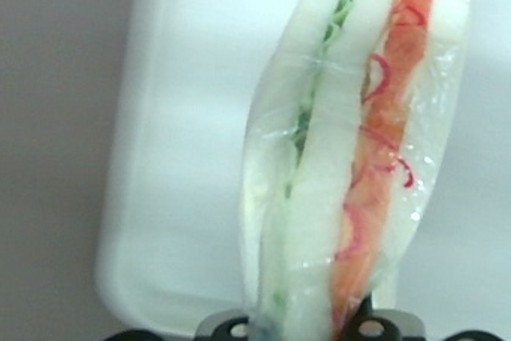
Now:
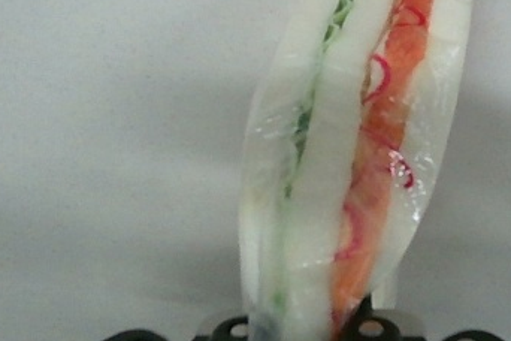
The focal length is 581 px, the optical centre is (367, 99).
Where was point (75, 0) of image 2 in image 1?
hidden
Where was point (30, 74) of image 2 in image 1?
hidden
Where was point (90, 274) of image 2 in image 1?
hidden
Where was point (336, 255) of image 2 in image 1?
moved
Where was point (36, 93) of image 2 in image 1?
hidden
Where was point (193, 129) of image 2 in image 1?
hidden
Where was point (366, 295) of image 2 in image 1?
on the gripper
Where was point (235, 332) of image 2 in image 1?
on the gripper
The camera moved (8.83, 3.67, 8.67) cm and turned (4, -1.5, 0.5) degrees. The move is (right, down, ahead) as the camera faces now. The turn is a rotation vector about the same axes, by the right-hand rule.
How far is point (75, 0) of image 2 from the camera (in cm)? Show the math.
Match in image 1: hidden, so can't triangulate
Estimated depth ≈ 21.0 cm
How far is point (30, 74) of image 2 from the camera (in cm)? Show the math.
Match in image 1: hidden, so can't triangulate
Estimated depth ≈ 21.4 cm
